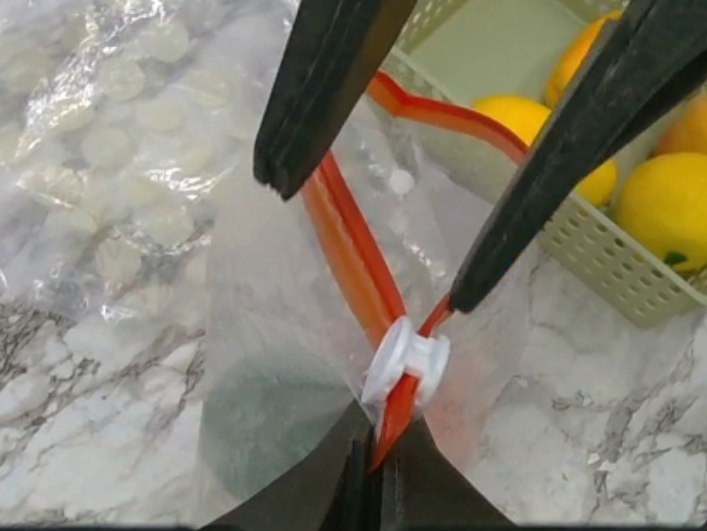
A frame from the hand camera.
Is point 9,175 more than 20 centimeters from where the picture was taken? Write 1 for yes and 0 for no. 1
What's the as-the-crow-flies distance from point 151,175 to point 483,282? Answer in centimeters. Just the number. 40.6
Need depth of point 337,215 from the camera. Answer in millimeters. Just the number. 98
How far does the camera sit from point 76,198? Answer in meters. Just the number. 0.464
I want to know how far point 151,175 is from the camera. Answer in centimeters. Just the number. 47.5
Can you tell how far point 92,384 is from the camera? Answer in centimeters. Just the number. 41.9
